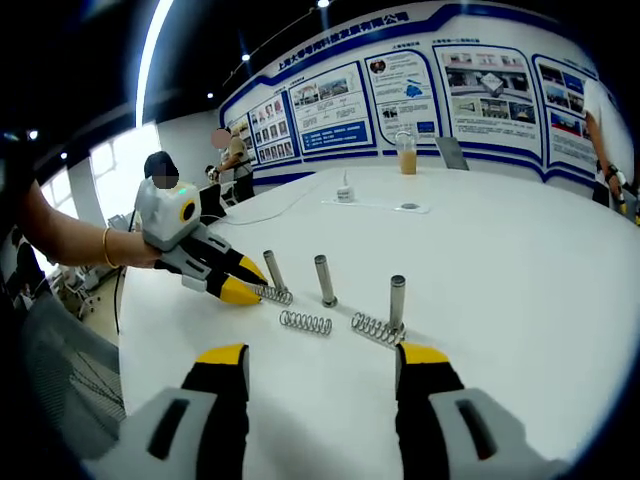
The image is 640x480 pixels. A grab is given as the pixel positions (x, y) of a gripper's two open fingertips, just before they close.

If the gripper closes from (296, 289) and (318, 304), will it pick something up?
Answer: No

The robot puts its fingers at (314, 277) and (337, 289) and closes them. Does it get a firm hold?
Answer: Yes

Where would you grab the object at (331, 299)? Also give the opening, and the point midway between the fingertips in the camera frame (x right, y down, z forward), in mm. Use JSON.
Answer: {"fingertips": [[316, 281], [336, 284]], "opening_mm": 24, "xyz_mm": [2, 36, 212]}

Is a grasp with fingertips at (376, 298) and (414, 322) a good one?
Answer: Yes

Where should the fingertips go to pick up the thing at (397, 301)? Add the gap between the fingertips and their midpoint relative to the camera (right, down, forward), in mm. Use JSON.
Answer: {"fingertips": [[377, 315], [413, 299]], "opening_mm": 35, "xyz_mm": [60, 50, 163]}

